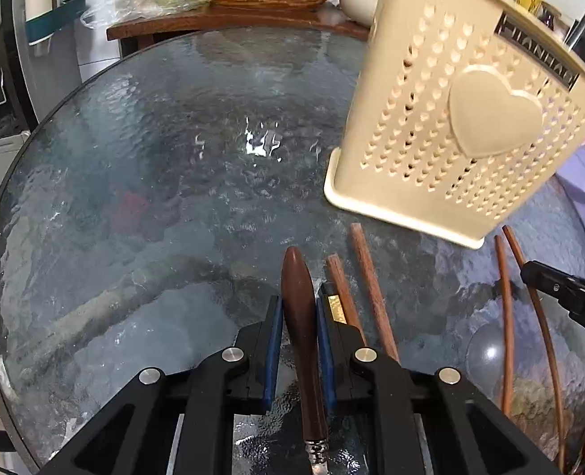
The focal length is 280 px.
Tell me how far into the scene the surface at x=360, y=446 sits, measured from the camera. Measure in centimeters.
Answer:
10.3 centimeters.
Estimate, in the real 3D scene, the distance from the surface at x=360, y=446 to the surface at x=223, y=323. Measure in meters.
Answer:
0.094 meters.
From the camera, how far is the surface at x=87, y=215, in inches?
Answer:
5.9 inches.
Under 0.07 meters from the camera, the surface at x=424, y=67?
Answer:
No.
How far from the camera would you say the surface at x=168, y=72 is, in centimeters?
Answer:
26.8 centimeters.
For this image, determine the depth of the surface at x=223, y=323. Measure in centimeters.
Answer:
13.0 centimeters.
